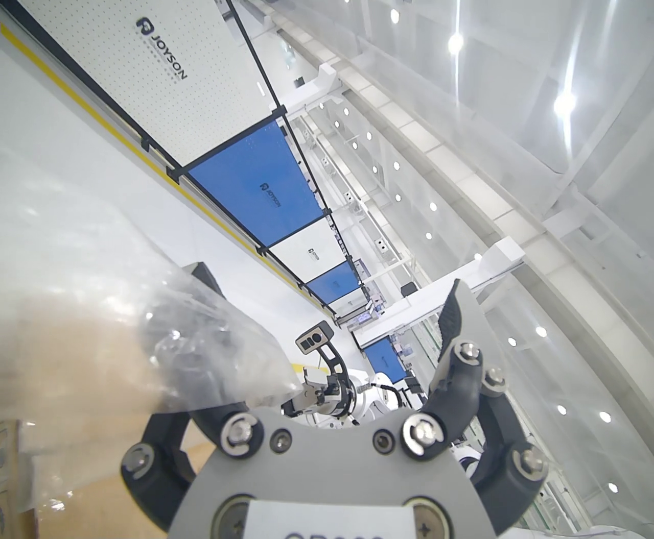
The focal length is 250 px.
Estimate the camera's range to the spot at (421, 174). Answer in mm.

about 6389 millimeters

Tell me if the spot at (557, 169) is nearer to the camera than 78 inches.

no

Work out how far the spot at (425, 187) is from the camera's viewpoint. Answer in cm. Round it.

about 670 centimeters

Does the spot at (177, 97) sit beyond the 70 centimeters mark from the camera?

yes

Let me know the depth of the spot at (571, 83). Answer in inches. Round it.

about 130 inches

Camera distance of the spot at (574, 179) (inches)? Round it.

about 157 inches

